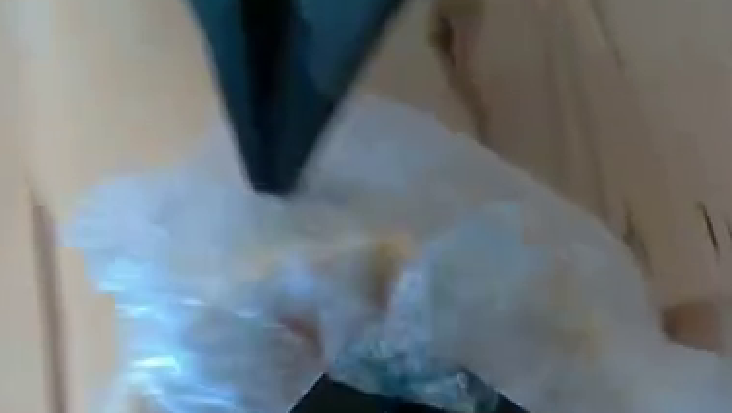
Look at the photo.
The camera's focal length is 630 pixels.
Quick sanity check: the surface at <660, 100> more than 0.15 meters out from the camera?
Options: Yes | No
Yes
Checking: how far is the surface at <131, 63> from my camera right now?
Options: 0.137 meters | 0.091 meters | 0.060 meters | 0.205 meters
0.205 meters
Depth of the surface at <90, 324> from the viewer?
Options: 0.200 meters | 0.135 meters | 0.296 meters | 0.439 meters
0.200 meters
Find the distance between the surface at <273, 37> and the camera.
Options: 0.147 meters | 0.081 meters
0.147 meters
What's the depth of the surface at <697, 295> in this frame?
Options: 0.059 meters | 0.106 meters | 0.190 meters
0.190 meters
